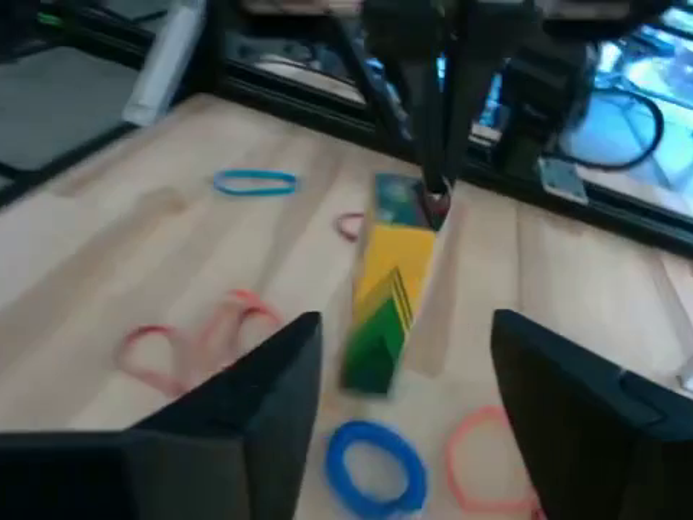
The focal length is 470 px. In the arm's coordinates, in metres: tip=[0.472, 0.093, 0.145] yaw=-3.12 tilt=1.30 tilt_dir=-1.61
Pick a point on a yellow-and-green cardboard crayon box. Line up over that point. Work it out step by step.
Yellow-and-green cardboard crayon box: pixel (390, 282)
Where the gripper would land: below the picture
Gap right in the picture ≈ 0.009 m
Gap up in the picture ≈ 0.087 m
Picture right, in the arm's axes = (cos(yaw), sin(yaw)) = (cos(-3.12), sin(-3.12)) = (-1.000, -0.022)
Picture up, in the arm's axes = (-sin(yaw), cos(yaw)) = (0.022, -1.000)
Move = gap right × picture right + gap up × picture up = 0.009 × (-1.000, -0.022) + 0.087 × (0.022, -1.000) = (-0.007, -0.087) m
Goal = tip + move = (0.472, 0.093) + (-0.007, -0.087) = (0.465, 0.006) m
Distance to move = √((-0.007)² + (-0.087)²) = 0.087 m
Lined up before moving (within 0.02 m)? 0.087 ≥ 0.02, so no
